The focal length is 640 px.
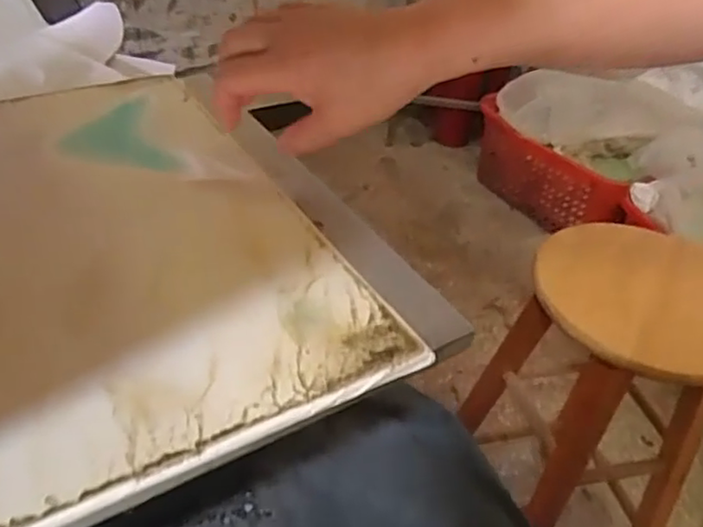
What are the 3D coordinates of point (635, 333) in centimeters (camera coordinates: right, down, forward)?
(33.4, 8.3, 75.6)

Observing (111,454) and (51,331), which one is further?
(51,331)

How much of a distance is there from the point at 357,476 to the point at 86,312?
0.190 metres

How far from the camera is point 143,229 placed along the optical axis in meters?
0.392

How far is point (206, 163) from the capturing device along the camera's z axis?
0.452 metres

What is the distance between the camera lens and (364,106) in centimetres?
39.2

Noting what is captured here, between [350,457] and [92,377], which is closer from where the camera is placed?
[92,377]

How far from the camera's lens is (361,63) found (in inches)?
14.71

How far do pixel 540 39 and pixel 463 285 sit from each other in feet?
4.852

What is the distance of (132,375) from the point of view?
0.304 meters

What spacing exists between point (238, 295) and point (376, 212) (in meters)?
1.721

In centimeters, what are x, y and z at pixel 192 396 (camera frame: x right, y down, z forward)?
(-7.4, 6.1, 29.6)

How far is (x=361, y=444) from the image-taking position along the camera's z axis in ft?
1.368

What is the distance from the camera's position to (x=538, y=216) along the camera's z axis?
208.8cm

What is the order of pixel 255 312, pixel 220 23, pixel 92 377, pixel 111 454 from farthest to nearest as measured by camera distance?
pixel 220 23 → pixel 255 312 → pixel 92 377 → pixel 111 454

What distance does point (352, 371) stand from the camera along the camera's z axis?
1.037ft

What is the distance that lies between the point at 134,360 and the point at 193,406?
0.044m

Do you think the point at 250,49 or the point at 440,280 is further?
the point at 440,280

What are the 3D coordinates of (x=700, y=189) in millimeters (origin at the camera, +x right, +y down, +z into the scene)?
(855, -181, 1574)

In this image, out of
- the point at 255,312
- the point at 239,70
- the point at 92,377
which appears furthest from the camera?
the point at 239,70

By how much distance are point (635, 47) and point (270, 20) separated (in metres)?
0.217

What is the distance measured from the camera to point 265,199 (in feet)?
1.398

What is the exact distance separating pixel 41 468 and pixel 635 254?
0.774 metres
